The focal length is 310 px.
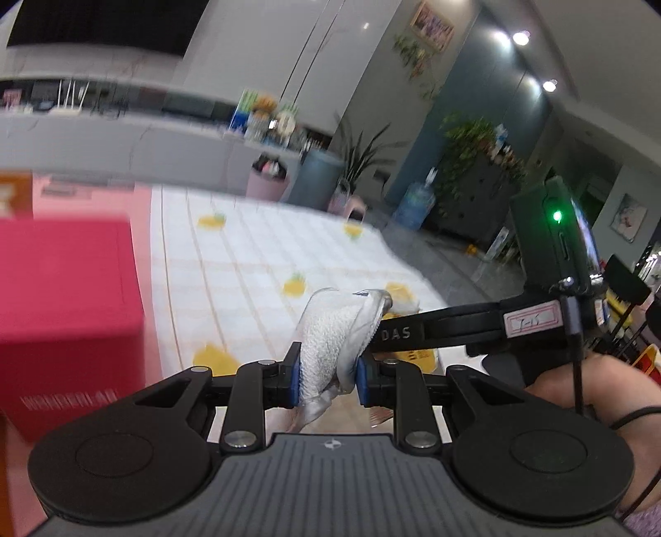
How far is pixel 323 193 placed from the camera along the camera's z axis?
1.761m

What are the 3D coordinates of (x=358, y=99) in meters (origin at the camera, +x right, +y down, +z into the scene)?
(0.194, -1.273, 1.963)

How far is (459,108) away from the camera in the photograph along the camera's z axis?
7.771 feet

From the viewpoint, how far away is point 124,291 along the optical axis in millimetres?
142

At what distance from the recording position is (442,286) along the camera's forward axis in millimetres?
1874

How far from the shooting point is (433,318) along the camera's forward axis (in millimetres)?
163

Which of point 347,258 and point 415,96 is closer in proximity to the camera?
point 347,258

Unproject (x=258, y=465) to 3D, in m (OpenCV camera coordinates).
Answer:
(-0.015, 0.038, 0.052)

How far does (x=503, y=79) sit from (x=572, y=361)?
3.497m

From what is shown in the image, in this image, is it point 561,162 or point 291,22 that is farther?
point 561,162

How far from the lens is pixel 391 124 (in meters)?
2.222

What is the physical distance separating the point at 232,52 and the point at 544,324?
6.395 feet

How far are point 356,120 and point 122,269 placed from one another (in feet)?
7.380

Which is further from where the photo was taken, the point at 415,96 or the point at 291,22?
the point at 415,96

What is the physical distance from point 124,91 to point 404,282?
1.796m

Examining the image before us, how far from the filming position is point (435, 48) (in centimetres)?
189.6

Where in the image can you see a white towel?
(331, 343)

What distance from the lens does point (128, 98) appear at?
4.107 feet
